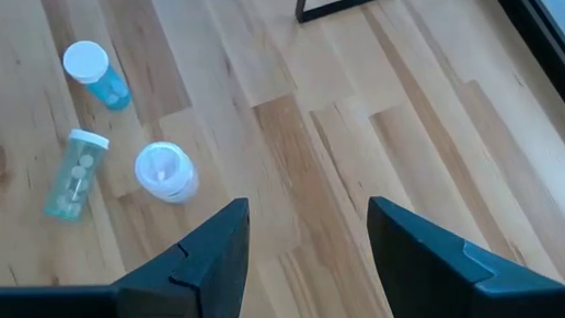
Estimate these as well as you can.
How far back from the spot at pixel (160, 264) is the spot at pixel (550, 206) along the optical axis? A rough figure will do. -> 240 millimeters.
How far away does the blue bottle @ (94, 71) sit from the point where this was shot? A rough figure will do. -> 228 millimeters.
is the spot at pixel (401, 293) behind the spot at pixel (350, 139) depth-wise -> No.
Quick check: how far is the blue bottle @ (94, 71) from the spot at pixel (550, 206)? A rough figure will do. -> 376 millimeters.
